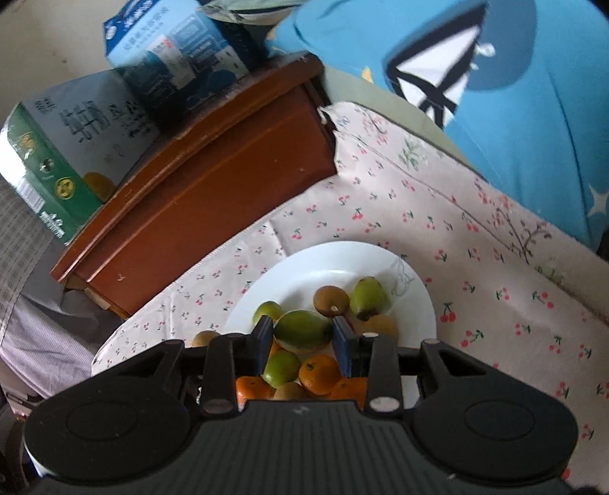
Question: is the green fruit at [300, 330] nearer to camera compared to the white plate at [342, 255]
Answer: Yes.

Question: Estimate how far from the lens the point at [439, 35] is. (in cm) Just the number.
Answer: 9.8

Question: The point at [291, 302] closer than 60cm to the lens?
Answer: Yes.

Question: Check whether the distance from the camera to the point at [444, 164] is below 9cm.
Answer: No.

